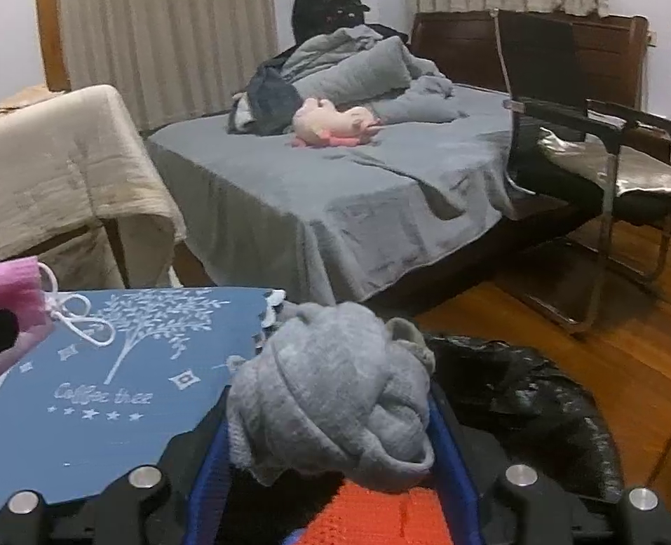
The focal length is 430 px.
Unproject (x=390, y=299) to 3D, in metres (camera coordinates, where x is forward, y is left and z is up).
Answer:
(1.185, -0.151, -0.075)

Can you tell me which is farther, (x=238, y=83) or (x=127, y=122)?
(x=238, y=83)

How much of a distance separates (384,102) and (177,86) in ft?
5.37

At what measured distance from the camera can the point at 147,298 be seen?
549mm

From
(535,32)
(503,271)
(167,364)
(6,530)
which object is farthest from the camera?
(503,271)

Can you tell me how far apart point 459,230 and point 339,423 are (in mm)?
1217

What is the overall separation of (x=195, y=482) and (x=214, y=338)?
408 mm

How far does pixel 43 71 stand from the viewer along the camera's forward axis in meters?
2.02

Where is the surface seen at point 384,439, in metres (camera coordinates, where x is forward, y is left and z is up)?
(0.090, -0.011, -0.037)

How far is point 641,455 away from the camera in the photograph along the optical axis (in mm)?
756

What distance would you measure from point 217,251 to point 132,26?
183.7 centimetres

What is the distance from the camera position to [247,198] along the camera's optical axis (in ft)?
3.80

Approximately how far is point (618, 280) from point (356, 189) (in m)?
1.10

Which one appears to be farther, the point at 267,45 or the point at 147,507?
the point at 267,45

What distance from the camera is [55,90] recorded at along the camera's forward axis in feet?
6.94

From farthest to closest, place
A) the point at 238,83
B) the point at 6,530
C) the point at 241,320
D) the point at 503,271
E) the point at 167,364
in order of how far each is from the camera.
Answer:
the point at 238,83, the point at 503,271, the point at 241,320, the point at 167,364, the point at 6,530

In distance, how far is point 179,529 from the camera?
6.2cm

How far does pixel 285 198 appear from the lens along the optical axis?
1018mm

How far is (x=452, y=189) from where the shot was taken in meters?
1.17

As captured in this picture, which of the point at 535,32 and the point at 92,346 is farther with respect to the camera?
the point at 535,32

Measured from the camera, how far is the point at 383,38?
1636 mm

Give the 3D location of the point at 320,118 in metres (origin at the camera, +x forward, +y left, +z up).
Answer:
(1.341, 0.047, 0.501)

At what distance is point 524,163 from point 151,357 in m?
1.21
